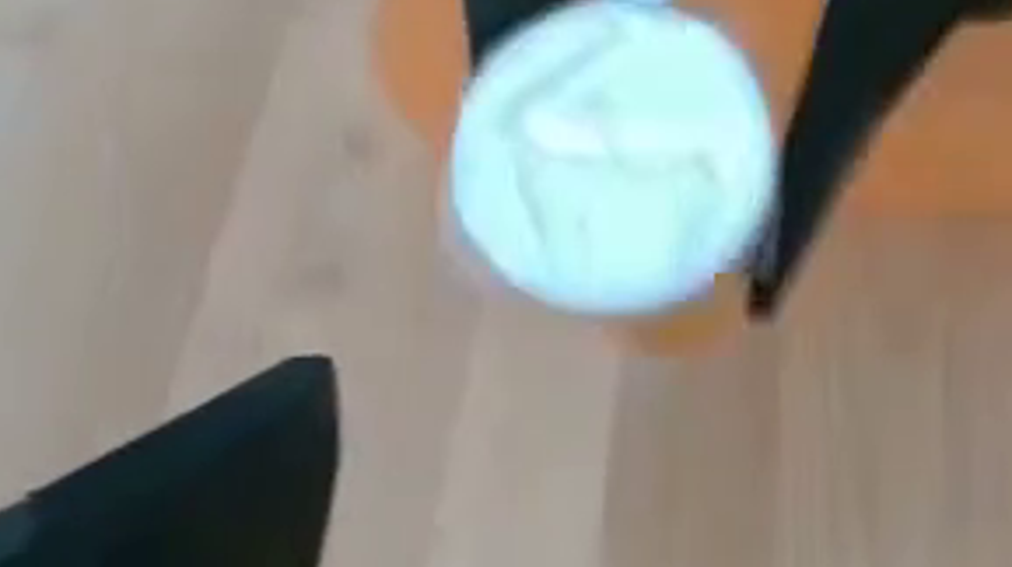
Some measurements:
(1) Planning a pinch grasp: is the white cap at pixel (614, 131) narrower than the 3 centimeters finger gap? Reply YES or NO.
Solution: NO
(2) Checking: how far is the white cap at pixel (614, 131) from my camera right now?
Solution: 15.3 centimeters
